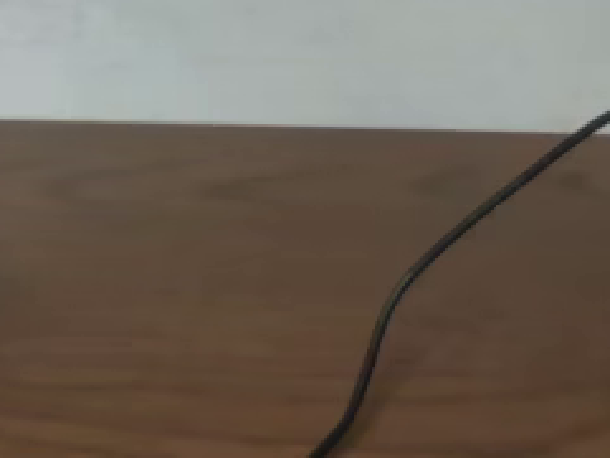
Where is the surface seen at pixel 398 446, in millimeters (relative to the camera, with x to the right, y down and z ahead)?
(40, 90, 337)

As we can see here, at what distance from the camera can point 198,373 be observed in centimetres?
38.9

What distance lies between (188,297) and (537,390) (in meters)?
0.188

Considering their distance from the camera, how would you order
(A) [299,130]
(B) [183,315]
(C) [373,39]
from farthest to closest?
(A) [299,130] → (C) [373,39] → (B) [183,315]

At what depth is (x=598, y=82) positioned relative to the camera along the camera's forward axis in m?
0.585

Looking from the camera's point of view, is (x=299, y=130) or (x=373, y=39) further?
(x=299, y=130)

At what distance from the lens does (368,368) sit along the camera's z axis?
1.229 ft

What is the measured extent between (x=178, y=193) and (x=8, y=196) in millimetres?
104

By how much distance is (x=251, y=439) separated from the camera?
349 mm

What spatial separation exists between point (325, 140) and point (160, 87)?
12.7 centimetres

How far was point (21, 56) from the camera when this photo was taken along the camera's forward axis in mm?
637

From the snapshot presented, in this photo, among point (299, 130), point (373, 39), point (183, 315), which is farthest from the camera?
point (299, 130)

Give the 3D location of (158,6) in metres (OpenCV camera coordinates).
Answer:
(-0.099, -0.156, 0.605)

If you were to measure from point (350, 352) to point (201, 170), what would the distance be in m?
0.226

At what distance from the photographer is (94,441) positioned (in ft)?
1.168

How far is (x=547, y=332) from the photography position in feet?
1.302

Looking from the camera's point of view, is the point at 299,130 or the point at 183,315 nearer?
the point at 183,315

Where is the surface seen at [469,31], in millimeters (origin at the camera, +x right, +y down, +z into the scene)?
(119, -142, 582)

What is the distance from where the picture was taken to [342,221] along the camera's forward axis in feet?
1.664

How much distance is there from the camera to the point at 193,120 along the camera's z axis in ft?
2.114

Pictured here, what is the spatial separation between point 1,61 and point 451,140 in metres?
0.331

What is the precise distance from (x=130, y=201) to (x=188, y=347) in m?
0.164
